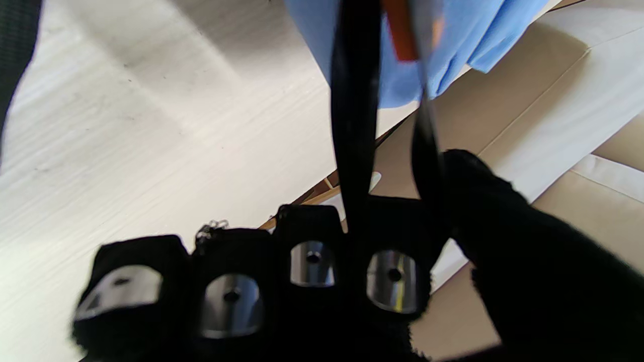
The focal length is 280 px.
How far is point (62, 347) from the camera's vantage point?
240 mm

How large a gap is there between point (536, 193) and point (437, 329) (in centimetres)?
21.1

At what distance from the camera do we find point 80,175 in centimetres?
13.0

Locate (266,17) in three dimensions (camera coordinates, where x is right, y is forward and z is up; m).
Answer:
(-0.020, 0.128, 0.076)

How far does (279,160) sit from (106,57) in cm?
14.2

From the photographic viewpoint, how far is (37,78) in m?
0.093

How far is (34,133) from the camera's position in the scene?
0.105 m

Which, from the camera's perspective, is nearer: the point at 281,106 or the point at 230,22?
the point at 230,22

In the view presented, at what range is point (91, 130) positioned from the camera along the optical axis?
0.118 m

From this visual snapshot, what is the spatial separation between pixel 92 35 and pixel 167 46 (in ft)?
0.081

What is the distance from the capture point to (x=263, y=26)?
0.428 ft

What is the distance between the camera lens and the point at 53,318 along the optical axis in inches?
7.89

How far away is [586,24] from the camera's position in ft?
1.389

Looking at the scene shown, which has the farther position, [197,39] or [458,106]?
[458,106]

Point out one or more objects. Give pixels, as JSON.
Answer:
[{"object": "black strap", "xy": [354, 115]}]

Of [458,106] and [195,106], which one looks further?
[458,106]

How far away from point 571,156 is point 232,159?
1.382 ft

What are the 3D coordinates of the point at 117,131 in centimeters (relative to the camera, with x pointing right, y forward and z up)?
(-8.8, 12.6, 2.2)
